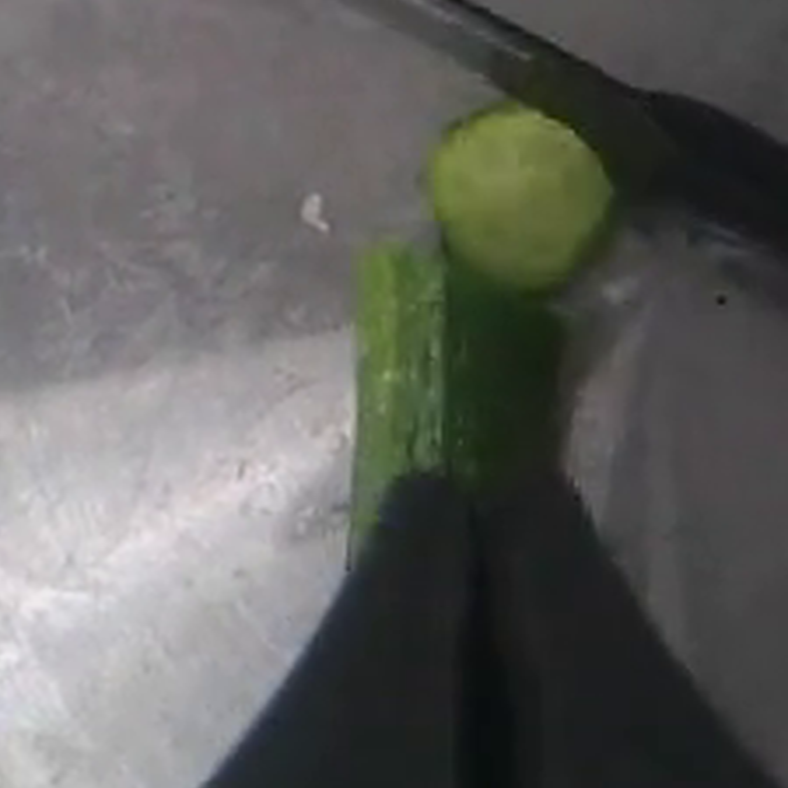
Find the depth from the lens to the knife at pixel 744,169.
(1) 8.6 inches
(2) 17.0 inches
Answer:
(1) 8.6 inches
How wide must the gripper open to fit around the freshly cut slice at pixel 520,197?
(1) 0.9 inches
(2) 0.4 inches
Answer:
(1) 0.9 inches
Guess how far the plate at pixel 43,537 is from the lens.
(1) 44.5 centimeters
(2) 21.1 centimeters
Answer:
(2) 21.1 centimeters
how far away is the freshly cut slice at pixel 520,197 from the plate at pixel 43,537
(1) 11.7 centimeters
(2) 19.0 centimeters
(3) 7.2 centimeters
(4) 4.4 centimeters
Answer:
(3) 7.2 centimeters
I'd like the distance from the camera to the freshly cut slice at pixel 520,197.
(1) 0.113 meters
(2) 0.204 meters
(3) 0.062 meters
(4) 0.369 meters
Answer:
(2) 0.204 meters
